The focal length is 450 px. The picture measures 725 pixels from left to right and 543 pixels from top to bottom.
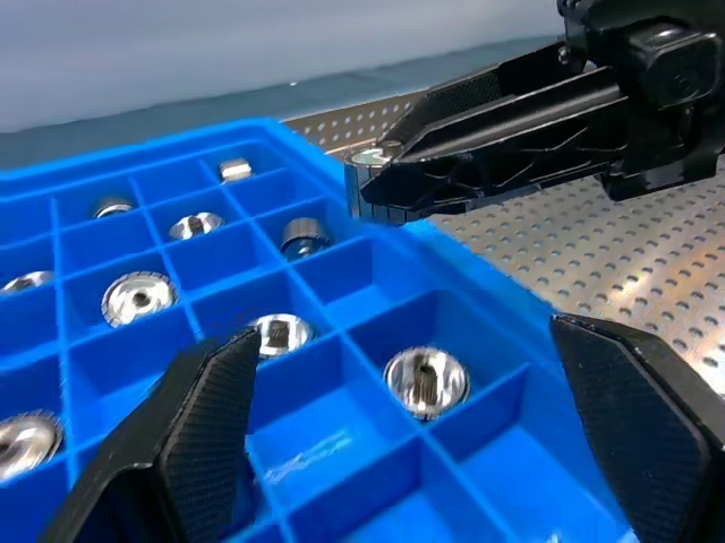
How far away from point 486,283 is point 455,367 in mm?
37

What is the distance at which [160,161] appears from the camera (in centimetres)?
30.9

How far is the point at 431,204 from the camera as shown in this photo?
126mm

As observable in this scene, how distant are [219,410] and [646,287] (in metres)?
0.285

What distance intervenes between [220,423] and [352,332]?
4.59 inches

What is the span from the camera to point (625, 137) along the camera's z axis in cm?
11.2

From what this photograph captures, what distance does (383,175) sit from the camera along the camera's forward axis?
12.8 cm

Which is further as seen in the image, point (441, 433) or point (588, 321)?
point (441, 433)

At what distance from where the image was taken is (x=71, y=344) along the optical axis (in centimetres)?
18.4

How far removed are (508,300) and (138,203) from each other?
9.08 inches

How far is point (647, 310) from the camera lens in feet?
0.871

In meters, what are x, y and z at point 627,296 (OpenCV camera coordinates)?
(0.159, 0.016, 0.274)

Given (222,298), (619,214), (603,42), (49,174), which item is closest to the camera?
(603,42)

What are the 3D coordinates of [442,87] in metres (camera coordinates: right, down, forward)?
(0.026, -0.061, 0.151)

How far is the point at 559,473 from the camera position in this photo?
172 mm

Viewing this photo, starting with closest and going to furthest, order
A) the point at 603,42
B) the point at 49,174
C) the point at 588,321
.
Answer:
the point at 588,321, the point at 603,42, the point at 49,174

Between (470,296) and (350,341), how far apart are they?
54mm

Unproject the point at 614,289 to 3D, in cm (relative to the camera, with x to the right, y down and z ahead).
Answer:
(15.5, 1.1, 28.0)

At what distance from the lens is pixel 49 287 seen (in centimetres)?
21.6

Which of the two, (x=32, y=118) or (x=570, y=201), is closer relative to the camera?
(x=570, y=201)

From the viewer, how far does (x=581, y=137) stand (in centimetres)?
11.0

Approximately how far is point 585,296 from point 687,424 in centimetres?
22.8

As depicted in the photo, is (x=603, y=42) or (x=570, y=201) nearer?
(x=603, y=42)
